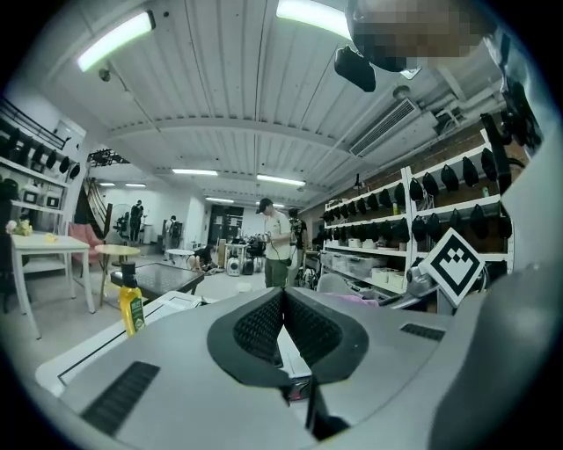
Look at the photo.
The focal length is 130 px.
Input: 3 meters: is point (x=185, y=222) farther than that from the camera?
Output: yes
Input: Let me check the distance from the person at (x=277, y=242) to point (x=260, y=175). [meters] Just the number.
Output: 2.05
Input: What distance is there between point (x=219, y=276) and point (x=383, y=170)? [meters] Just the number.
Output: 4.43
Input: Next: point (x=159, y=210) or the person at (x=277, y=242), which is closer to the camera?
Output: person at (x=277, y=242)
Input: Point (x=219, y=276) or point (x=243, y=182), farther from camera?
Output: point (x=243, y=182)
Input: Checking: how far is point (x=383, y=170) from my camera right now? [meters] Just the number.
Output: 2.20
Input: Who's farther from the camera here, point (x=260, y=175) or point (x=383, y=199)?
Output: point (x=260, y=175)
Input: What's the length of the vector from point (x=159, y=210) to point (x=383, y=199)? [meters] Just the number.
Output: 6.19
